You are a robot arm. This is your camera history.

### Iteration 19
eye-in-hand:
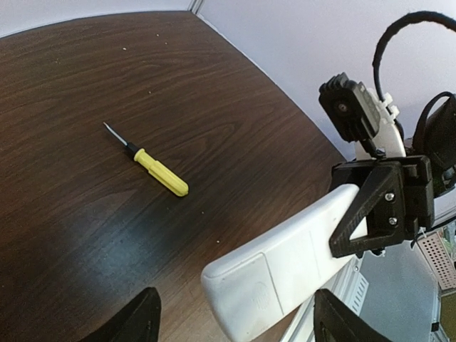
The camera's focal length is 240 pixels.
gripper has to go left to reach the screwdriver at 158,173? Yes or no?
Yes

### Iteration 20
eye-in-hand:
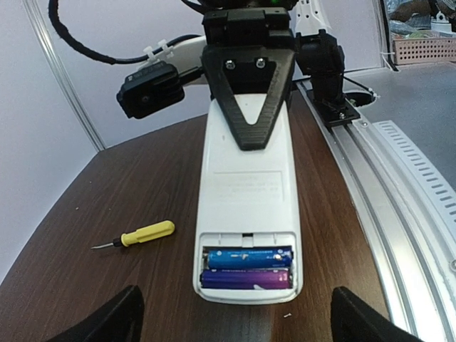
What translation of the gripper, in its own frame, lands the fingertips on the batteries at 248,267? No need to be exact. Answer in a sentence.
To bring the fingertips to the batteries at 248,267, the gripper must move 1 centimeter right, 0 centimeters up and 2 centimeters forward.
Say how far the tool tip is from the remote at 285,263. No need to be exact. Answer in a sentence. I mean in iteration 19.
The distance separating the remote at 285,263 from the fingertips is 4 centimeters.
